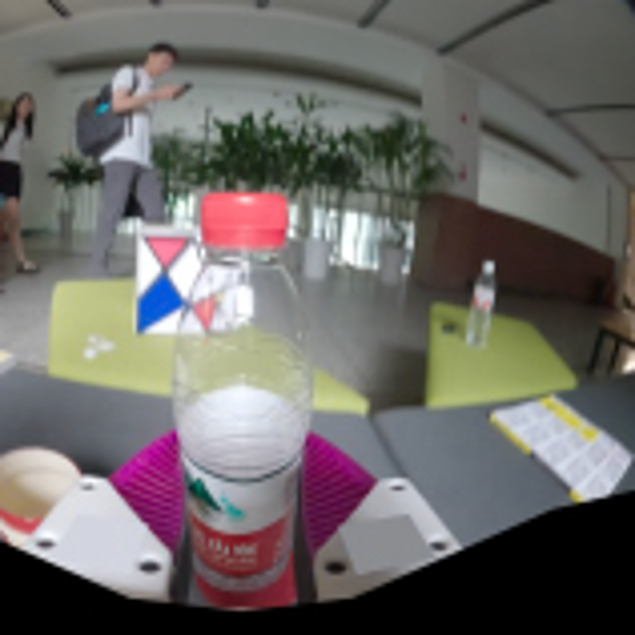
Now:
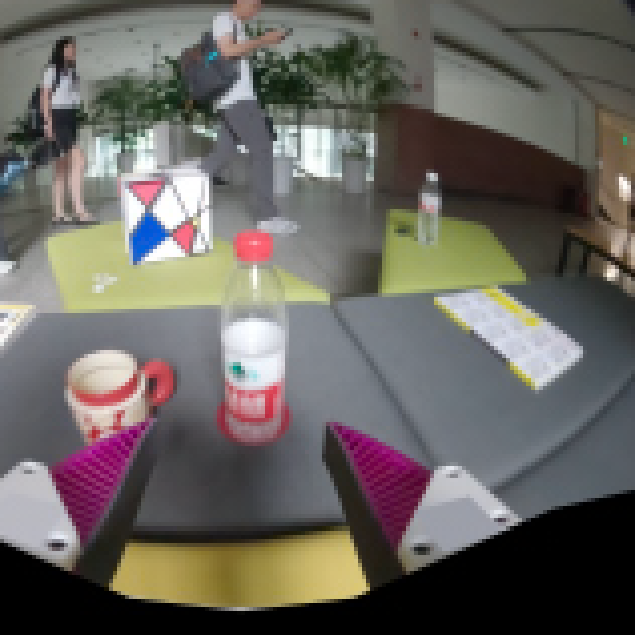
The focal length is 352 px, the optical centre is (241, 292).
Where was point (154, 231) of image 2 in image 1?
[168, 297]
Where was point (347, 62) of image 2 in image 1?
[395, 145]
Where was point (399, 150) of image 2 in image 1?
[439, 242]
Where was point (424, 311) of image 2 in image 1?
[479, 429]
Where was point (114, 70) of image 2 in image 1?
[164, 127]
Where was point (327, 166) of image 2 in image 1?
[364, 255]
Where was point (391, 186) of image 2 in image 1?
[427, 280]
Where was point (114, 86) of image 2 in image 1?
[162, 144]
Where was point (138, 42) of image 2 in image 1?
[192, 102]
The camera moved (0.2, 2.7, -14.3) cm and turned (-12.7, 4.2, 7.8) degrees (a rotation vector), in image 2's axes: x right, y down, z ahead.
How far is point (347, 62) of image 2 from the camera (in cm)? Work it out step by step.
Same point in image 1: (395, 145)
Lens distortion: too large to triangulate
Estimated depth ≈ 303.7 cm
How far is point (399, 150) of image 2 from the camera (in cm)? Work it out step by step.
Same point in image 1: (439, 242)
Lens distortion: too large to triangulate
Estimated depth ≈ 375.7 cm
